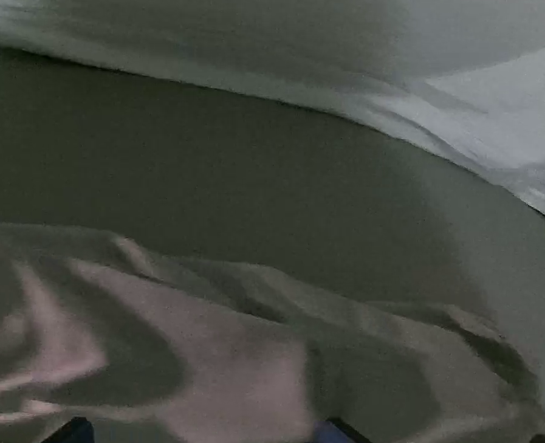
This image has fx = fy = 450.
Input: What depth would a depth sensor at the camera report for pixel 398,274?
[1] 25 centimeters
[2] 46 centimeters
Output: [2]
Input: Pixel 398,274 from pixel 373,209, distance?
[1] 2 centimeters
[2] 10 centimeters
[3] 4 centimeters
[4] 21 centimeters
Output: [2]
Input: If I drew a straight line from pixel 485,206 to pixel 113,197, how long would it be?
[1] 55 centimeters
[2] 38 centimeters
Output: [1]
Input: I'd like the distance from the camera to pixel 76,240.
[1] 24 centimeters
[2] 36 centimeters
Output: [2]
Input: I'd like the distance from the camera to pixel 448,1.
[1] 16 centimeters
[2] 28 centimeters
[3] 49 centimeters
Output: [3]
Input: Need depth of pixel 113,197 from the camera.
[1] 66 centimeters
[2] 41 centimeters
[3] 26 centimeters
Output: [2]
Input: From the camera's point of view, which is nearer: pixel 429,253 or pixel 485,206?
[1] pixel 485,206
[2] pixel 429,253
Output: [2]
